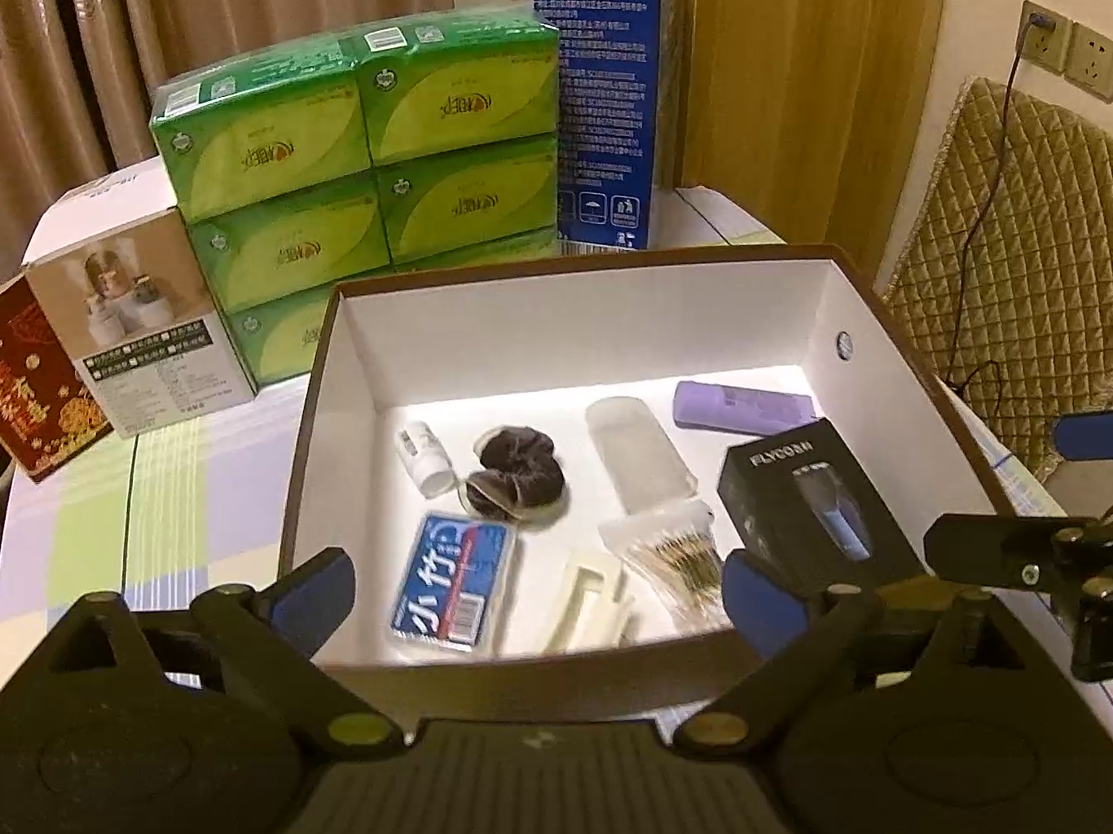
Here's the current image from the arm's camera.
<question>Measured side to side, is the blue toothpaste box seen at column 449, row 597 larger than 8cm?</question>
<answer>No</answer>
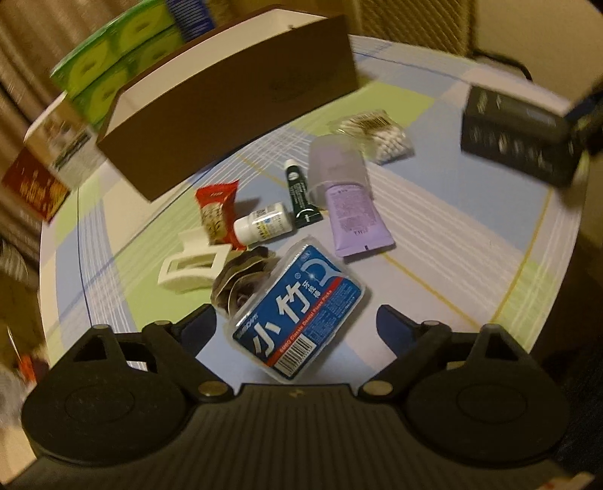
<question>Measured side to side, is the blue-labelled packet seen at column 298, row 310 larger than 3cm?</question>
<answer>Yes</answer>
